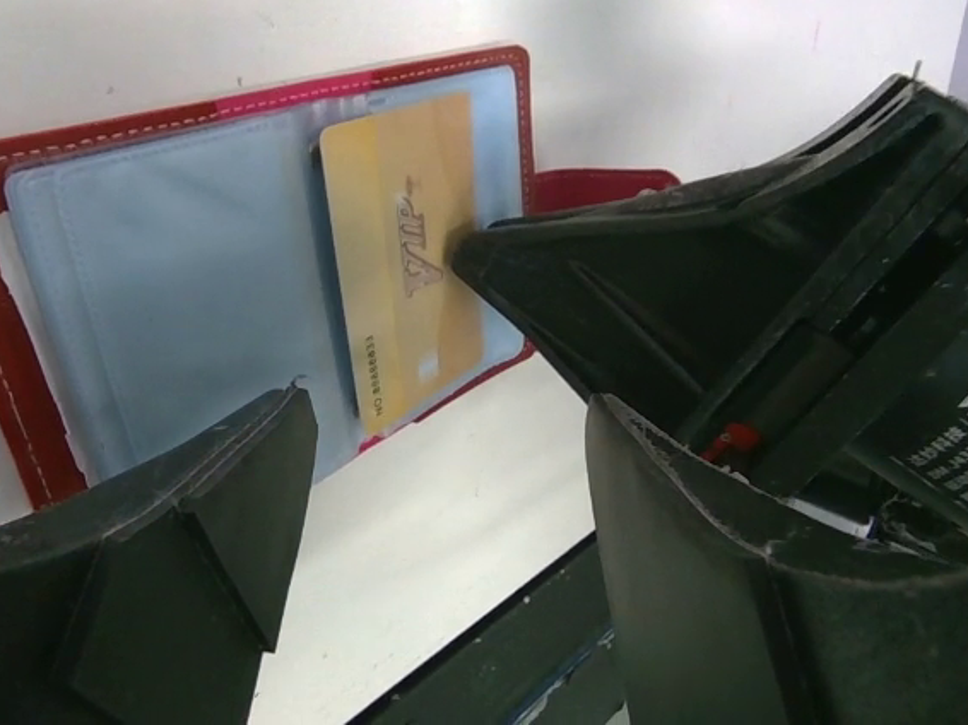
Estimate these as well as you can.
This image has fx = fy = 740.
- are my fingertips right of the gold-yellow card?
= Yes.
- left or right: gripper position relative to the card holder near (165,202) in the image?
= right
